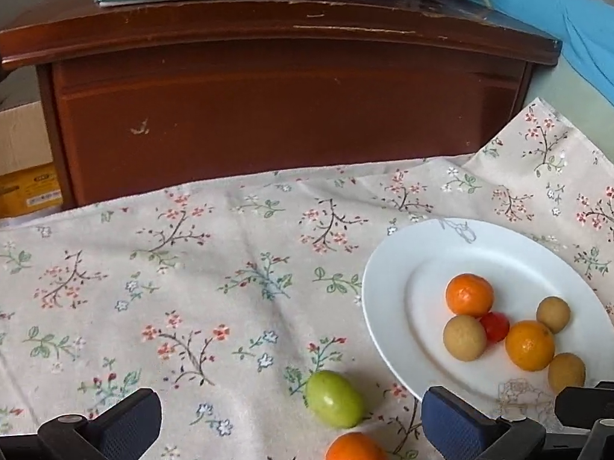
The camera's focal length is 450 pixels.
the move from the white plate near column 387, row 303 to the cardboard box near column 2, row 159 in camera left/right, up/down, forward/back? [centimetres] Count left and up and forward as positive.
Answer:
[37.1, 14.6, 10.2]
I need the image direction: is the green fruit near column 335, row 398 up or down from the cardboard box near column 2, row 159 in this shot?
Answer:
down
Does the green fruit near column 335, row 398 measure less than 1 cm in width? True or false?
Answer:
false
